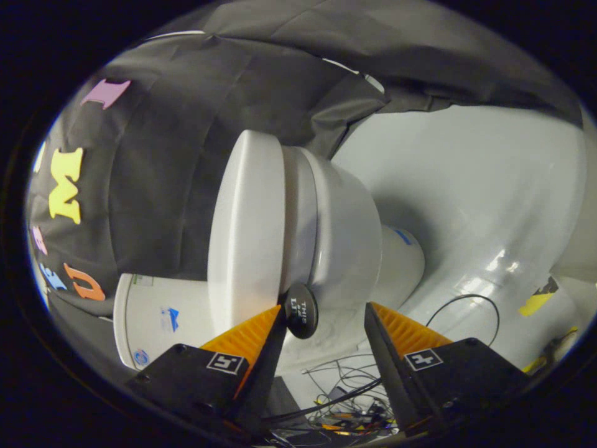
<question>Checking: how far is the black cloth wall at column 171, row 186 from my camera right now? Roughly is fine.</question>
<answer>74 cm.</answer>
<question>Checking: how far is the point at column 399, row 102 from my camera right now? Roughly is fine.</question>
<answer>47 cm.</answer>
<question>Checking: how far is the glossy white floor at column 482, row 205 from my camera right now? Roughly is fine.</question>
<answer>23 cm.</answer>
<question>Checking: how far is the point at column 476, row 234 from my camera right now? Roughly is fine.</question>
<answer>24 cm.</answer>
